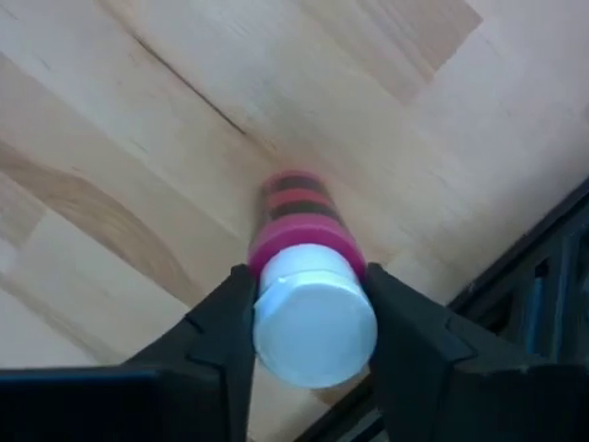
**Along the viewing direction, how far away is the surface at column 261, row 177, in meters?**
Approx. 0.173 meters

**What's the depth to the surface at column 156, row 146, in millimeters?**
Approx. 167 millimeters

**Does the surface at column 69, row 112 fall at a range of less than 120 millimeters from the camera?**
No

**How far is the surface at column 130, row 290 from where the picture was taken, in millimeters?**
Approx. 188 millimeters

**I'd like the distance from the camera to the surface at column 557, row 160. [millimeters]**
Approx. 174 millimeters

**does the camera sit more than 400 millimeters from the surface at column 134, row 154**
No

